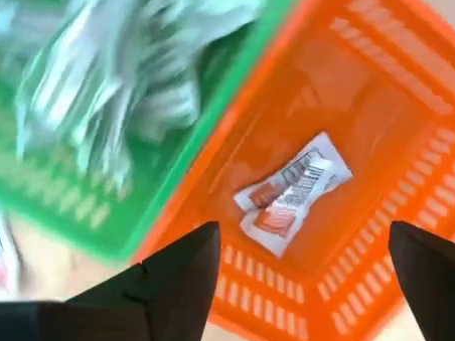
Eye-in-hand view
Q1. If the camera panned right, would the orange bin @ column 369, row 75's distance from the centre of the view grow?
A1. No

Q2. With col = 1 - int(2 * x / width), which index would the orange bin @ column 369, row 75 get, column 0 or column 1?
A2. Column 0

